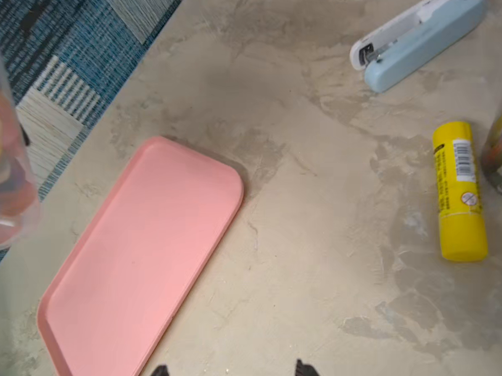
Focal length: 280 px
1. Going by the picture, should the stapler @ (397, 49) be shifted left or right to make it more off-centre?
right
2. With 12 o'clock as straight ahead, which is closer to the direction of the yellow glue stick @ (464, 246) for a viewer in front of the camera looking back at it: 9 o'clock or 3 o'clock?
9 o'clock
